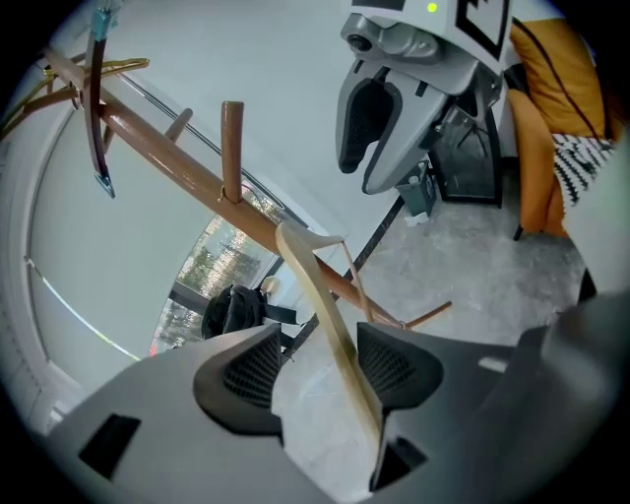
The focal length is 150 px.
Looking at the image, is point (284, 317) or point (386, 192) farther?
point (386, 192)

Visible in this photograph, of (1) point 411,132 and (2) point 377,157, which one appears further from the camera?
(2) point 377,157

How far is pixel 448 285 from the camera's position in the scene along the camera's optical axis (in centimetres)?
55.3

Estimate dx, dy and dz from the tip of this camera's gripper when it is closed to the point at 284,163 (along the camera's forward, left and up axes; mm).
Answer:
(531, 154, 468)

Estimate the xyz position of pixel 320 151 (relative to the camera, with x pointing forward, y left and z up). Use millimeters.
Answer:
(688, -24, 519)

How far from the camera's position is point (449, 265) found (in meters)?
0.591

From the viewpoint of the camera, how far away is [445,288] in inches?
21.98

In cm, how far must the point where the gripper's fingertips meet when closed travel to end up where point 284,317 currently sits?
74.0

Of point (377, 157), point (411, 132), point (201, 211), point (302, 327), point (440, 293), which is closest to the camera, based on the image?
point (411, 132)

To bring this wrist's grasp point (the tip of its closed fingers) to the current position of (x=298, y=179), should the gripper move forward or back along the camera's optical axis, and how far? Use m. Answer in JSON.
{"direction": "forward", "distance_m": 0.578}

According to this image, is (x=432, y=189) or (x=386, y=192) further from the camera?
(x=386, y=192)

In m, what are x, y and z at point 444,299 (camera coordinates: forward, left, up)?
(0.540, -0.593, -0.226)

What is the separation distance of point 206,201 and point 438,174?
102.6cm

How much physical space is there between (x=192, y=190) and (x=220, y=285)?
1.115 m

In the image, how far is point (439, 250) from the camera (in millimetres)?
664

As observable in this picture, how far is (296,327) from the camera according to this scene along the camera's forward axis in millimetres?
854

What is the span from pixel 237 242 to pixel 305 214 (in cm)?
57.7

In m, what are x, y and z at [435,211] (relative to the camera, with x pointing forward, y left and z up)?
(0.777, -0.760, 0.252)

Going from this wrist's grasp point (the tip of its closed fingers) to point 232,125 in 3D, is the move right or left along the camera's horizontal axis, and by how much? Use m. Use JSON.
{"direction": "left", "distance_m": 0.071}

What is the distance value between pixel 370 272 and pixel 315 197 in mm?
582

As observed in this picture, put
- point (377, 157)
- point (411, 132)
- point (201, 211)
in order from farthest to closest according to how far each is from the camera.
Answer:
point (201, 211) > point (377, 157) > point (411, 132)

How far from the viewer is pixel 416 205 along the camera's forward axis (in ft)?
2.575

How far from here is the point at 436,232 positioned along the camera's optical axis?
0.719 meters

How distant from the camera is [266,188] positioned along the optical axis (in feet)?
2.511

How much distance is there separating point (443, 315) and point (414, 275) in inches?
10.01

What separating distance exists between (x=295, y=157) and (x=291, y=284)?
673mm

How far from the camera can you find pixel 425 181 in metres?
0.698
